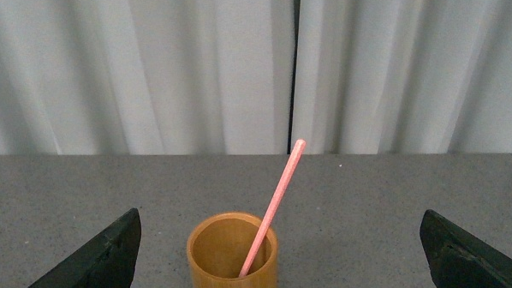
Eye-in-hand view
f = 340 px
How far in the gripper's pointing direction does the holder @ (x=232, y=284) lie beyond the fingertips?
10.3 cm along the approach axis.
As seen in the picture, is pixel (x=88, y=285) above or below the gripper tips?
In the picture, pixel (x=88, y=285) is below the gripper tips.
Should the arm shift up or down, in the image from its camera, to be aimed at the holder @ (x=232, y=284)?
Go down.
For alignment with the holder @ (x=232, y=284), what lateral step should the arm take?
I'd say 1.9 cm to the left.
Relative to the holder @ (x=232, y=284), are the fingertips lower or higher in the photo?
In the photo, the fingertips appear higher than the holder @ (x=232, y=284).
